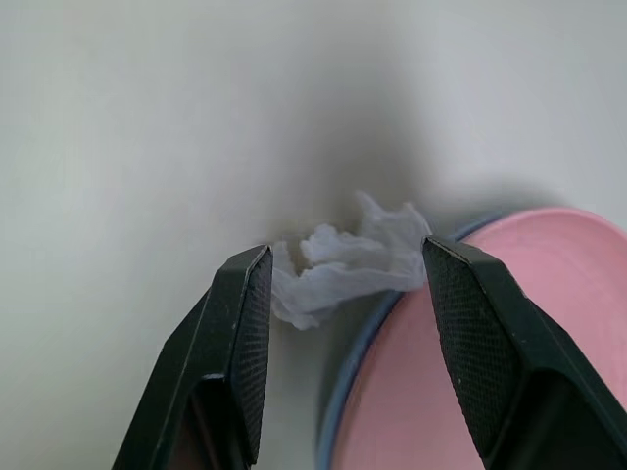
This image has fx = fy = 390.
1. what is distance between the crumpled white paper scrap at (343, 269) and point (400, 18)
(Unit: inches) No need to be exact.
Somewhere around 4 inches.
2. Is it the crumpled white paper scrap at (343, 269) or point (590, 366) that's farther from the camera?
I think the crumpled white paper scrap at (343, 269).
3. Tell me the distance from the viewpoint to point (481, 354). (Unit: inches) No need to be exact.
The depth is 3 inches.
